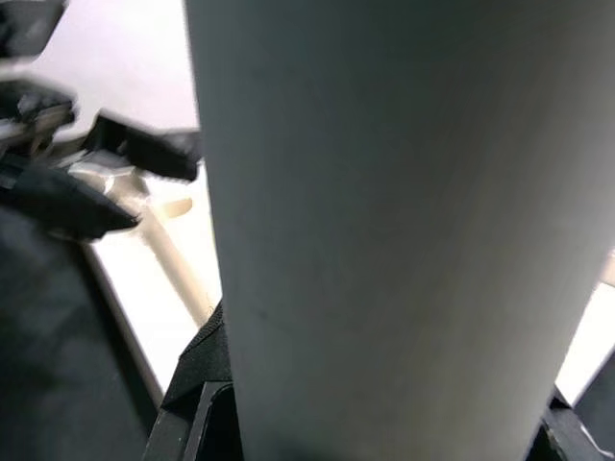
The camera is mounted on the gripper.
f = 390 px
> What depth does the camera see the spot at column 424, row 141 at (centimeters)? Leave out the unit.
3.9
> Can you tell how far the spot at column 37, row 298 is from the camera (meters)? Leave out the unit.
0.263
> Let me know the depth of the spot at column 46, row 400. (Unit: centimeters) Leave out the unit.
21.3
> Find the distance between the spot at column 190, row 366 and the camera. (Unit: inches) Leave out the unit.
2.7
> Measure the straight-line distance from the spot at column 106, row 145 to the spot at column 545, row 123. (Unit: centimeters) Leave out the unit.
26.4
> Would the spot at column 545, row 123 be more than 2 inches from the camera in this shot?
no
